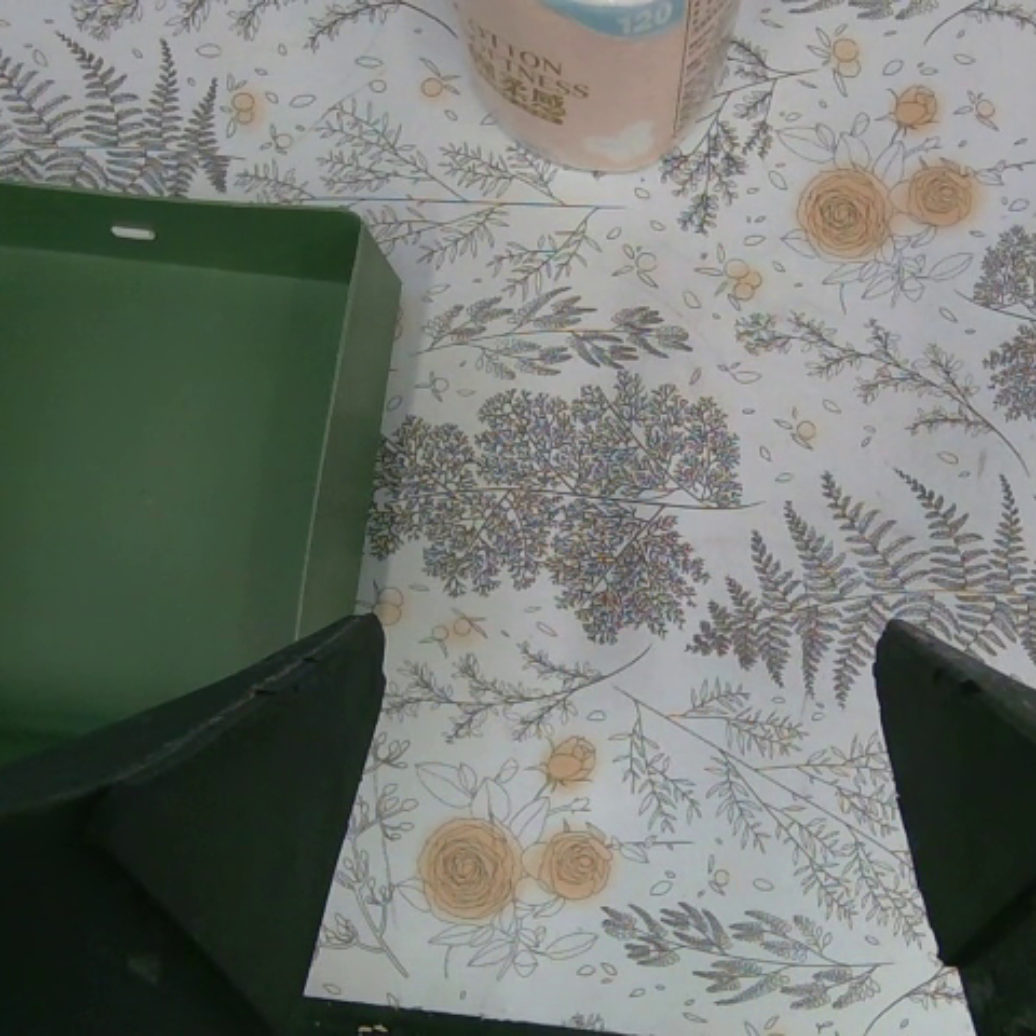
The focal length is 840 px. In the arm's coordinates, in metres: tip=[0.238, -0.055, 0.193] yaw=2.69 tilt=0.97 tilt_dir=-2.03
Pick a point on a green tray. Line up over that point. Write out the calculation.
Green tray: at (165, 367)
Spot straight below the gripper: (618, 621)
Offset right in the image ~ -0.183 m
Offset up in the image ~ 0.097 m
Image right, in the arm's axes = (cos(yaw), sin(yaw)) = (cos(2.69), sin(2.69)) = (-0.900, 0.436)
Image up, in the arm's axes = (-sin(yaw), cos(yaw)) = (-0.436, -0.900)
Move = offset right * image right + offset up * image up = -0.183 * (-0.900, 0.436) + 0.097 * (-0.436, -0.900) = (0.122, -0.167) m
Goal = tip + move = (0.238, -0.055) + (0.122, -0.167) = (0.360, -0.222) m
Distance to move = sqrt(0.122**2 + (-0.167)**2) = 0.207 m
Lined up already (within 0.02 m)? 0.207 >= 0.02, so no
